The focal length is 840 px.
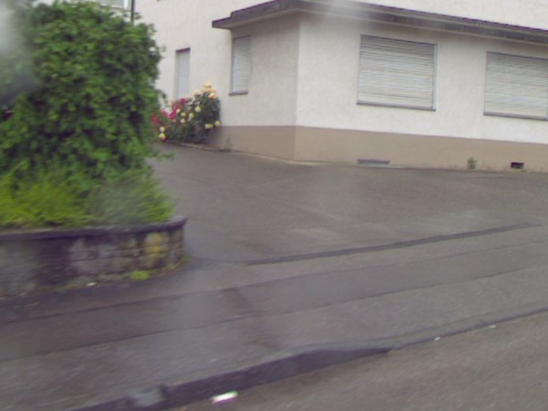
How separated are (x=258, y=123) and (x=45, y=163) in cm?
1244

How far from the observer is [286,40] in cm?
1826

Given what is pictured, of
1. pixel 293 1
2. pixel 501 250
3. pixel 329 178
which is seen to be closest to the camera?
pixel 501 250

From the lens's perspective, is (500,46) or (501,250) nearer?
(501,250)

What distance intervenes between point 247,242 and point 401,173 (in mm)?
8204

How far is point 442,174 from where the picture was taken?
650 inches

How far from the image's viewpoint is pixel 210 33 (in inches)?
848

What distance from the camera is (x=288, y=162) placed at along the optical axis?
664 inches

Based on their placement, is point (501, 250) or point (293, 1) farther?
point (293, 1)

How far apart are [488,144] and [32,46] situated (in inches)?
608

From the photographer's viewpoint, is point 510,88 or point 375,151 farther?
point 510,88

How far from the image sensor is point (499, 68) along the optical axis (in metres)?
20.6

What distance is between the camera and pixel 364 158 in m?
18.9

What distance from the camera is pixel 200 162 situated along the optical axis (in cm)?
1605

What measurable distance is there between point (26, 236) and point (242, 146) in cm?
1388

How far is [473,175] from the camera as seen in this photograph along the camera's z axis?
1668cm

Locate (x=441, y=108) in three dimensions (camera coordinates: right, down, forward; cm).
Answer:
(387, -220, 1974)

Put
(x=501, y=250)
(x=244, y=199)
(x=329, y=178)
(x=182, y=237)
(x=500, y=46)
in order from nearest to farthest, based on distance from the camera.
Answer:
1. (x=182, y=237)
2. (x=501, y=250)
3. (x=244, y=199)
4. (x=329, y=178)
5. (x=500, y=46)

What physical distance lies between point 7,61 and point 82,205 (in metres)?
1.32

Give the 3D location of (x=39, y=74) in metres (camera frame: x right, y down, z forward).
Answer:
(-1.97, -1.04, 6.80)

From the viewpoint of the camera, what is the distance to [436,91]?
64.5ft

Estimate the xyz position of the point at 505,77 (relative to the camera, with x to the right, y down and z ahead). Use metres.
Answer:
(5.60, -3.04, 20.73)

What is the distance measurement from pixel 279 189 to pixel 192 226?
13.8ft
